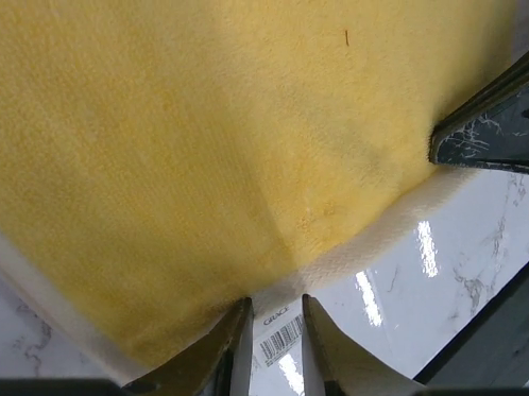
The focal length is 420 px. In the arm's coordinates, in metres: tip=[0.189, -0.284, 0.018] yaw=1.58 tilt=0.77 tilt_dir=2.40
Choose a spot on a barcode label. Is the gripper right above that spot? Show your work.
Barcode label: at (278, 338)
Going straight down, the gripper lands at: (259, 297)
Offset right in the image ~ 0.010 m
Offset up in the image ~ -0.021 m
Image right, in the arm's axes = (cos(yaw), sin(yaw)) = (cos(1.58), sin(1.58)) = (-0.009, 1.000)
Image up, in the arm's axes = (-sin(yaw), cos(yaw)) = (-1.000, -0.009)
Move = offset right * image right + offset up * image up = 0.010 * (-0.009, 1.000) + (-0.021) * (-1.000, -0.009) = (0.021, 0.010) m
Goal = tip + move = (0.189, -0.284) + (0.021, 0.010) = (0.210, -0.274) m
Distance to move = sqrt(0.021**2 + 0.010**2) = 0.023 m
Lined up (within 0.02 m)? 0.023 >= 0.02, so no
